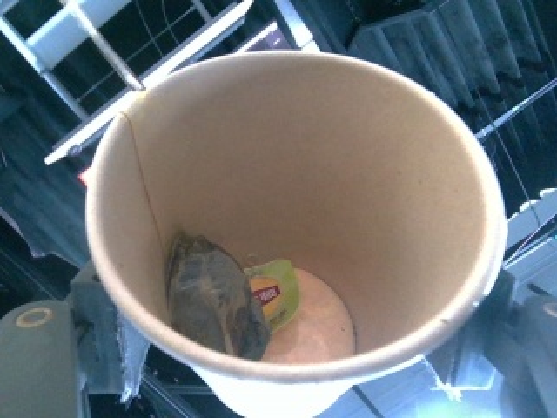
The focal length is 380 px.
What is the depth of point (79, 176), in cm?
211.7
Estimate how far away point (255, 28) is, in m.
1.835
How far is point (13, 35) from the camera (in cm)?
169.4
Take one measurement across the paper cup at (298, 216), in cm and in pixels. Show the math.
True span ≈ 6.8 cm
Edge pixels: (88, 225), (502, 208)
Apparent span = √((502 - 88)² + (225 - 208)²) = 414 px
